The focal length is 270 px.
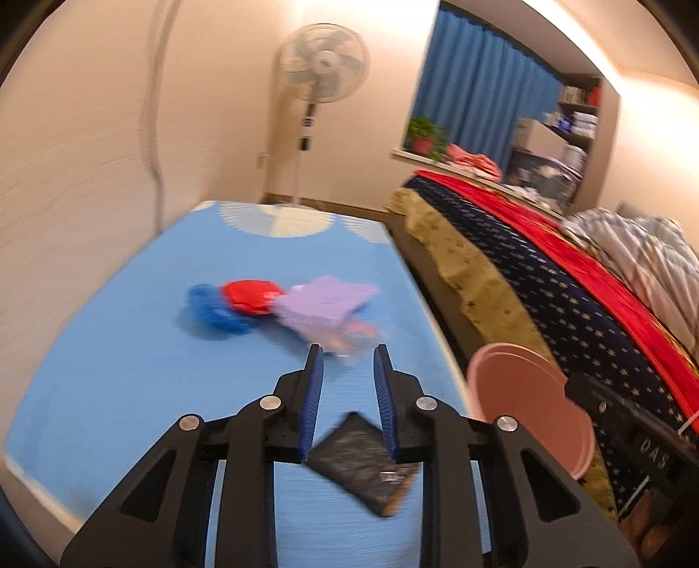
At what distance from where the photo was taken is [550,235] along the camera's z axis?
1.698 ft

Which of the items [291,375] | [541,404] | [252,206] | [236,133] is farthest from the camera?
[236,133]

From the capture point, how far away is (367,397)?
24.5 centimetres

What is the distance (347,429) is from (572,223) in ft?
4.015

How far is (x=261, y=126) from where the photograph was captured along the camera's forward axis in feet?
3.365

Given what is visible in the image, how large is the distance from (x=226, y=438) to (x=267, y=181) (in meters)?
1.661

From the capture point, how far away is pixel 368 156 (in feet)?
4.950

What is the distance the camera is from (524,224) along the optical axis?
58.4cm

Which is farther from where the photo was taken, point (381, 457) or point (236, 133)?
point (236, 133)

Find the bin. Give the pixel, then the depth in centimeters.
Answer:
(529,406), 36.5 centimeters

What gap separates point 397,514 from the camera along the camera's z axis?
0.486ft

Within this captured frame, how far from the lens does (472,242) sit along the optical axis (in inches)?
25.53

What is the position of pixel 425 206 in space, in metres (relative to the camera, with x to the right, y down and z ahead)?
(0.278, -0.292, 0.932)

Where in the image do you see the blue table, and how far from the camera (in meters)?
(130,349), 0.207 meters

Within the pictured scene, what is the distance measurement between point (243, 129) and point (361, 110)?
0.851m

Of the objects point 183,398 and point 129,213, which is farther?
point 129,213

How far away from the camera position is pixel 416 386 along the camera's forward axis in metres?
0.090

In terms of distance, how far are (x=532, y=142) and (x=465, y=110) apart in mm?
678

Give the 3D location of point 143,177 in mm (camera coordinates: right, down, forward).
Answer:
(-322, -169, 304)
